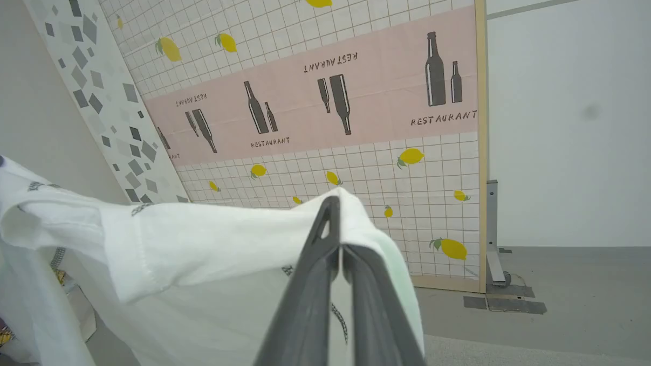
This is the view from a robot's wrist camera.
How far away does the surface at x=231, y=108 sit from the point where this was shot?
1: 98 cm
2: 347 cm
3: 185 cm
4: 652 cm
1

please estimate depth for the lemon-and-bottle printed panel at x=337, y=105
1: 312 cm
2: 83 cm
3: 161 cm
4: 43 cm
2

Checking: how far is the surface at x=203, y=182 from my camera right now?
1: 122 cm
2: 59 cm
1

